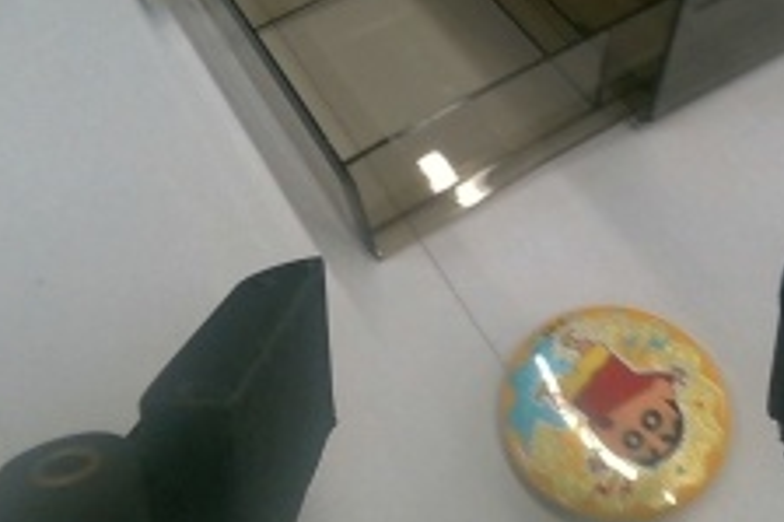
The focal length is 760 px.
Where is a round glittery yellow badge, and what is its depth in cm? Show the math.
Position in the image: (617, 422)
Edge pixels: (502, 415), (729, 415)
Size in pixels = 729 - 502 = 227 px
Physical size ≈ 4.3 cm
Depth = focal length * physical size / size in pixels = 760 * 4.3 / 227 = 14.4 cm
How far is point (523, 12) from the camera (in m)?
0.205
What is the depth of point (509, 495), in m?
0.143
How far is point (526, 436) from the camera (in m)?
0.143
